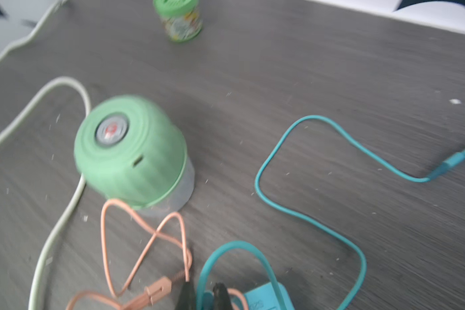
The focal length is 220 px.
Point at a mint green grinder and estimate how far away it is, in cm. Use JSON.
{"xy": [131, 155], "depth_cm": 16.3}
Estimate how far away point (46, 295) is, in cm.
24.4
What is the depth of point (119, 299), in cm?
23.0
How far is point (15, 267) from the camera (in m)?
0.264
